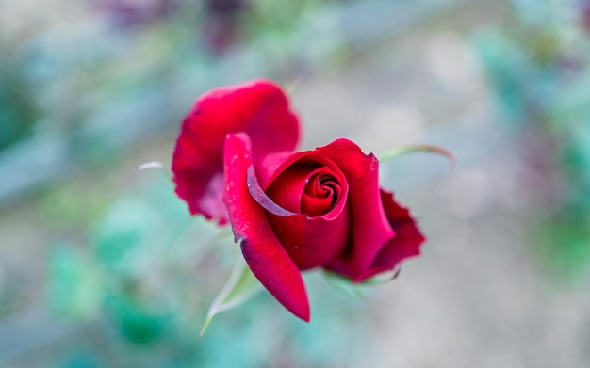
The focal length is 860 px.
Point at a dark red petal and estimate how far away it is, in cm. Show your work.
Location: (260, 232)
Edge pixels: (226, 139), (305, 320)
Size in the image = sqrt((305 - 226)^2 + (320 - 139)^2) = 197 px
Real size ≈ 5.3 cm
Depth = focal length * real size / size in the image = 860 * 5.3 / 197 = 23.1 cm
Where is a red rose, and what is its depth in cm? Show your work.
Location: (289, 194)
Edge pixels: (188, 119), (395, 269)
Size in the image = sqrt((395 - 188)^2 + (269 - 119)^2) = 256 px
Real size ≈ 7.1 cm
Depth = focal length * real size / size in the image = 860 * 7.1 / 256 = 23.9 cm
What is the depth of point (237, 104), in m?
0.263
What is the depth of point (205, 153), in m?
0.268
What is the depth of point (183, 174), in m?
0.268
